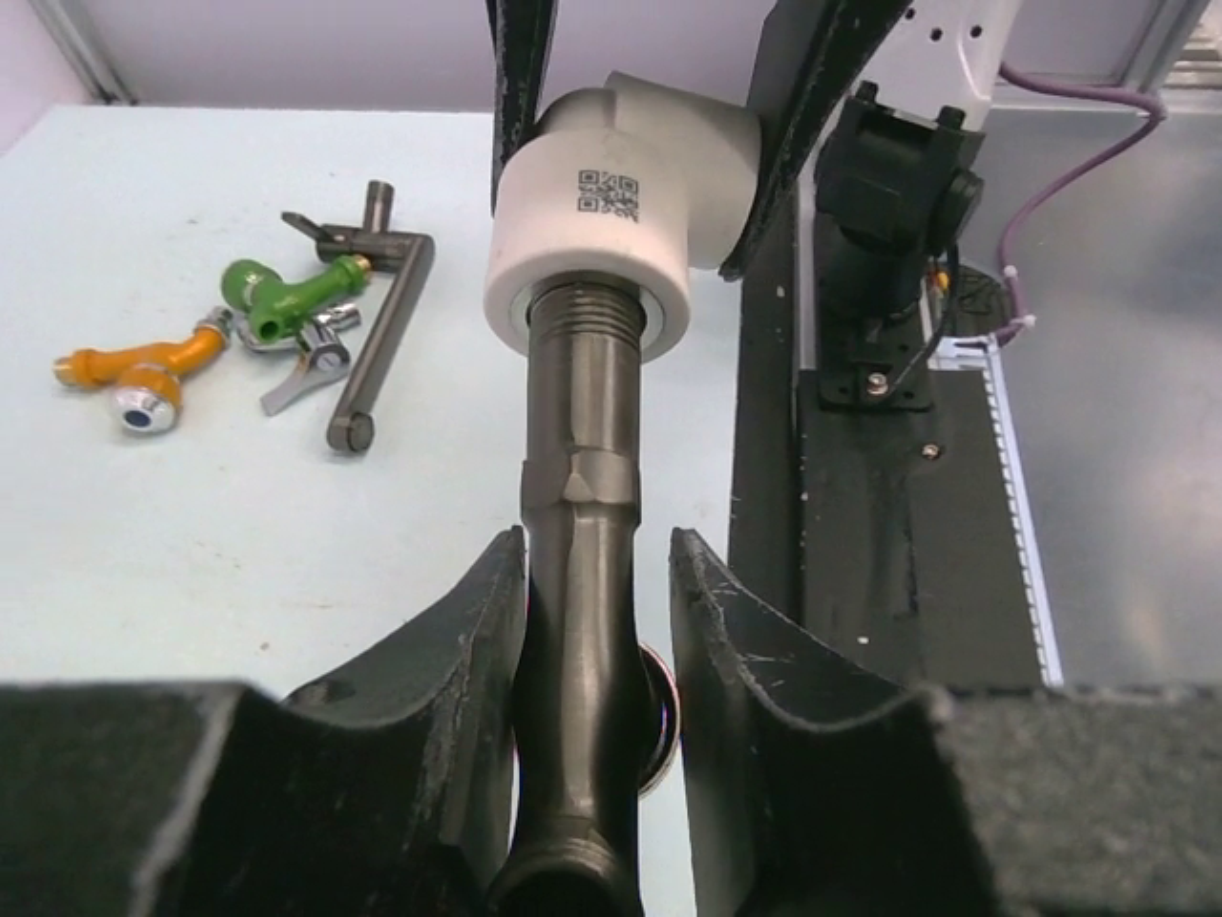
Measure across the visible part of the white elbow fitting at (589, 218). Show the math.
Real size ~ 4.9 cm
Edges: (499, 193), (725, 256)
Apparent size = sqrt((725 - 499)**2 + (256 - 193)**2) = 235 px
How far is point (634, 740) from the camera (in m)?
0.11
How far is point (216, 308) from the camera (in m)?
0.54
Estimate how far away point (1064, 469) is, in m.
0.44
